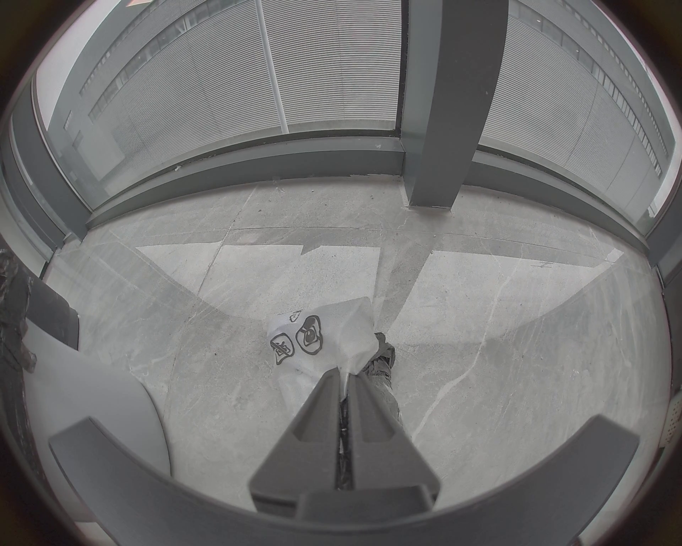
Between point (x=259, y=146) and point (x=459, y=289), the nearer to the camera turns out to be point (x=459, y=289).
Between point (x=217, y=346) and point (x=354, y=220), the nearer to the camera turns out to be point (x=217, y=346).
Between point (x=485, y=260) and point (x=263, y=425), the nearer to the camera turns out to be point (x=263, y=425).
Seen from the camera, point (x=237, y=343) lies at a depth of 16.5 cm.
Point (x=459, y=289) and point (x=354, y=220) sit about 15.2 cm from each other.
